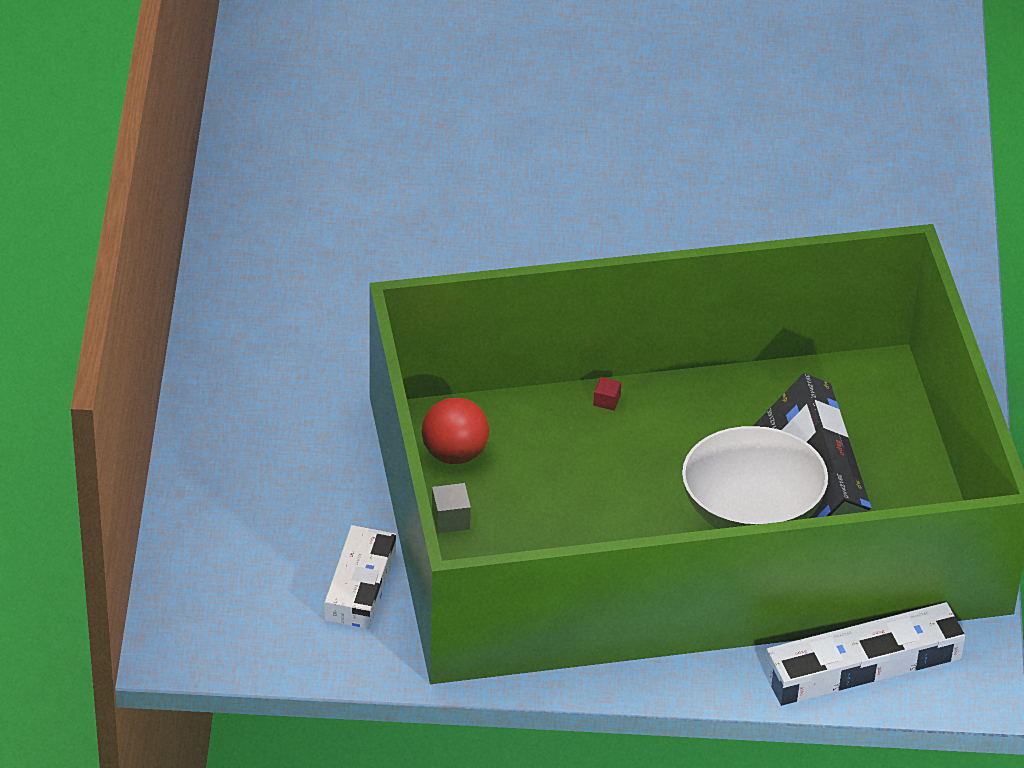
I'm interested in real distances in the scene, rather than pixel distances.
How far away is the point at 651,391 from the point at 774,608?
0.367 metres

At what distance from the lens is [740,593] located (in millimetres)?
3781

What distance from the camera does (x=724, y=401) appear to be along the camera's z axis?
13.368ft

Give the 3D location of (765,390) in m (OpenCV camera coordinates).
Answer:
(0.271, 0.007, 4.088)

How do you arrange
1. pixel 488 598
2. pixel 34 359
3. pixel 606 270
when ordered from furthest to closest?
pixel 34 359 → pixel 606 270 → pixel 488 598

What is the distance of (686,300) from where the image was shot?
4032 mm

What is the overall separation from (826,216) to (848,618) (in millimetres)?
613

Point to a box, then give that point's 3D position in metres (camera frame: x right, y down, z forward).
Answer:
(864, 653), at (0.349, 0.267, 3.790)

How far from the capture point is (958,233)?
14.008 feet

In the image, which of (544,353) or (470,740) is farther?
(470,740)

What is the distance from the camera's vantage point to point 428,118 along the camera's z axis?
4.379 metres

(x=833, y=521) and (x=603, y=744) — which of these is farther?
(x=603, y=744)

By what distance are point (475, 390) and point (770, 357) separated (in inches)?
12.68

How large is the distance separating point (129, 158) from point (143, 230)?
127 mm

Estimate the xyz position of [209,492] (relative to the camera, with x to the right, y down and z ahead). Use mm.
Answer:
(-314, 112, 3968)

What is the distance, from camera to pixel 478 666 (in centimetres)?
379.0

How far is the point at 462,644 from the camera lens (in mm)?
3761

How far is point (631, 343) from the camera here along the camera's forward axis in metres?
4.064
